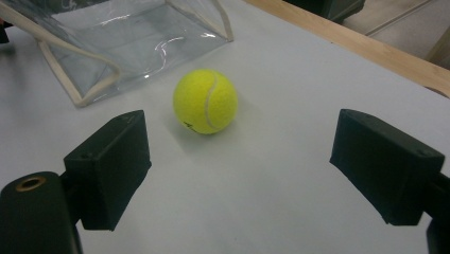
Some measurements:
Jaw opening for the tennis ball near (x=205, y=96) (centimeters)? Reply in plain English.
The estimated width of the tennis ball near (x=205, y=96) is 6.4 centimeters.

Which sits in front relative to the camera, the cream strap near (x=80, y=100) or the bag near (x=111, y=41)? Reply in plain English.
The cream strap near (x=80, y=100) and the bag near (x=111, y=41) differ in depth, and the closer of them is the cream strap.

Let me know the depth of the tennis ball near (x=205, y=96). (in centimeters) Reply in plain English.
The tennis ball near (x=205, y=96) lies at roughly 21.4 centimeters from the camera.

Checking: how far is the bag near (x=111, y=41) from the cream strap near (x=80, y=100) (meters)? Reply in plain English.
The direct distance between the bag near (x=111, y=41) and the cream strap near (x=80, y=100) works out to 0.149 meters.

